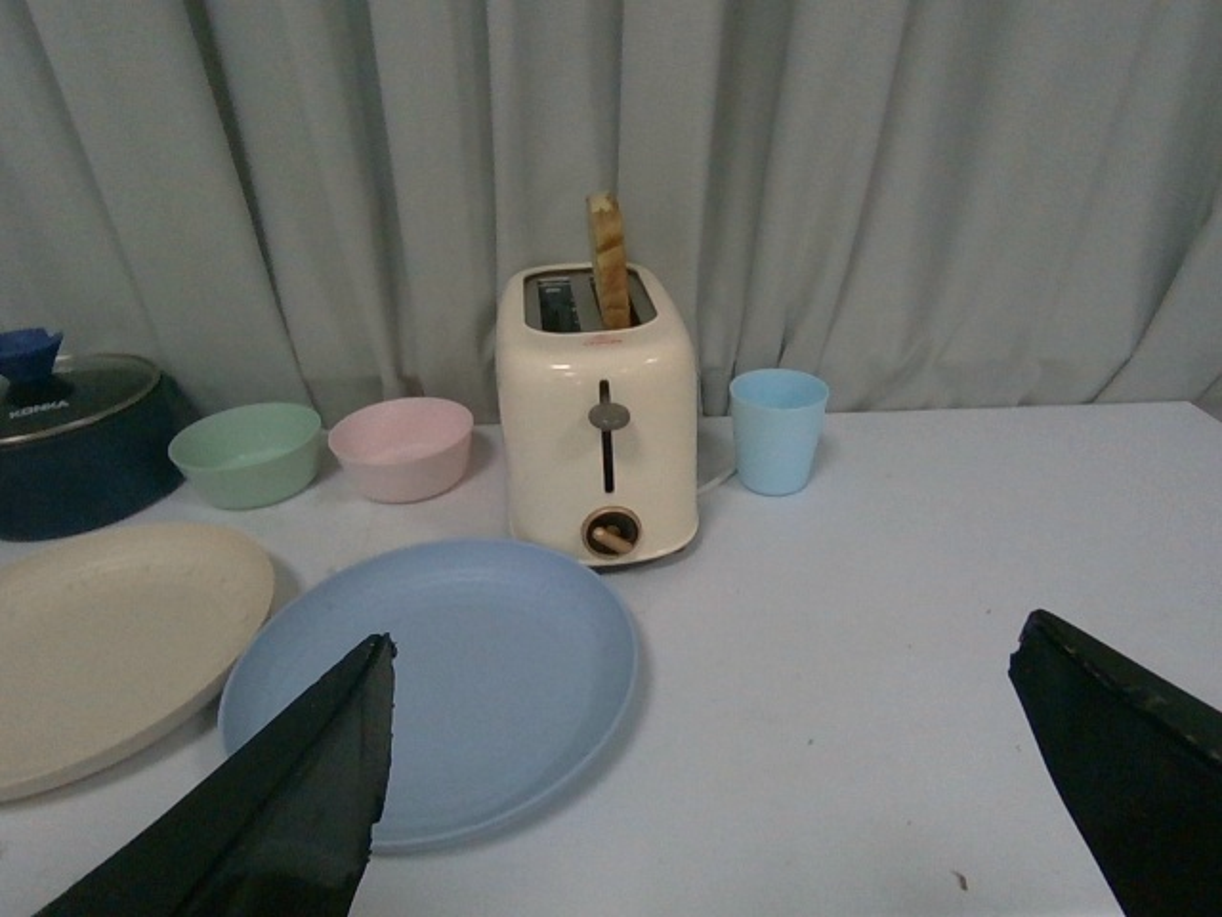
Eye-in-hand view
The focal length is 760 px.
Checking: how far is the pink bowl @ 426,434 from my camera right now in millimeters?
682 mm
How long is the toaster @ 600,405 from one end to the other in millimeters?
187 mm
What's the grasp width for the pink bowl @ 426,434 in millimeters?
112 mm
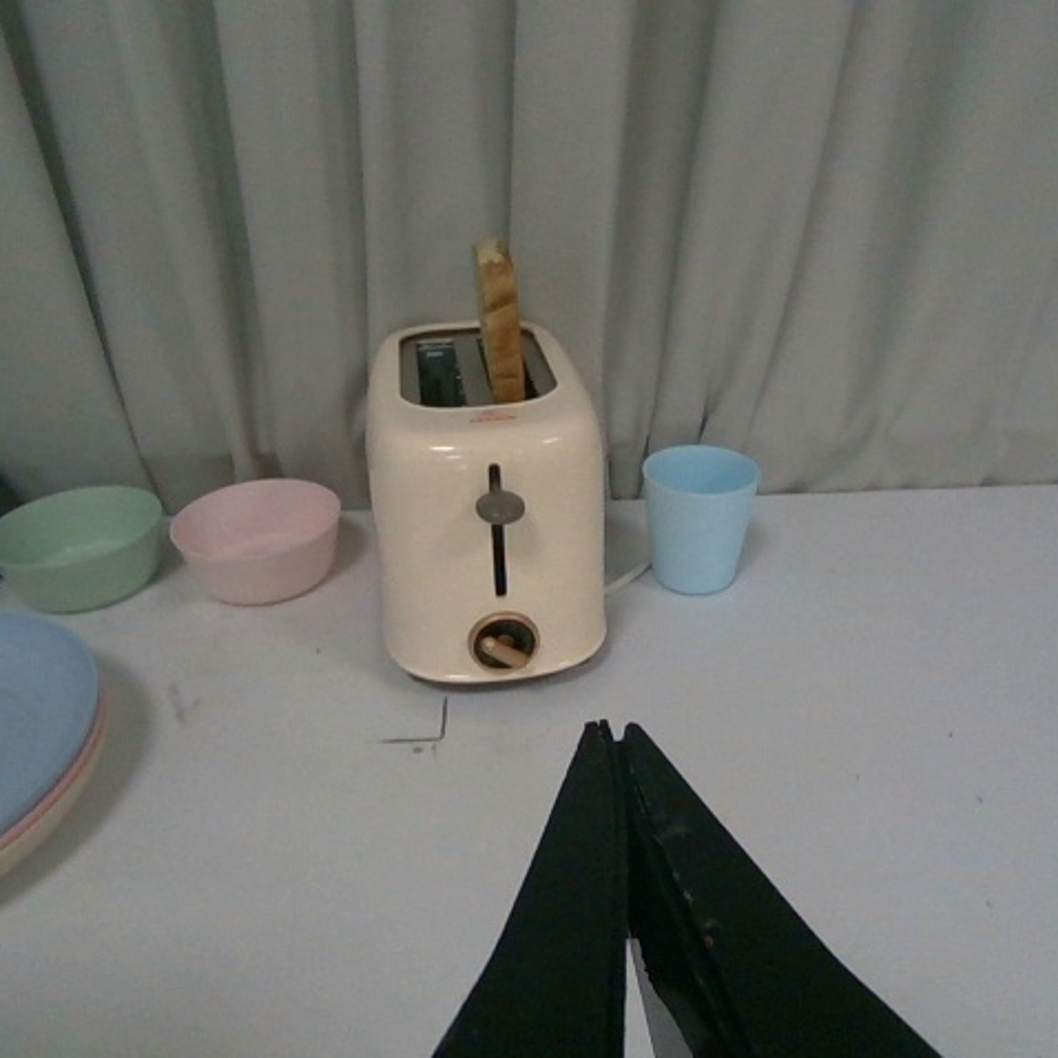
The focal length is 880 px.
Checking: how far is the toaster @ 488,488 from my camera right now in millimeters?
450 mm
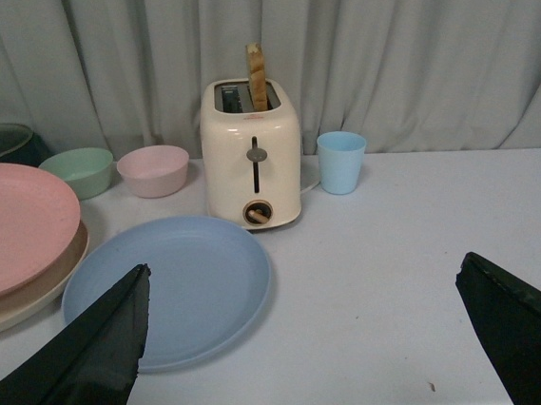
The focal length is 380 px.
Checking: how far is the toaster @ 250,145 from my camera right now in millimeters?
461 mm
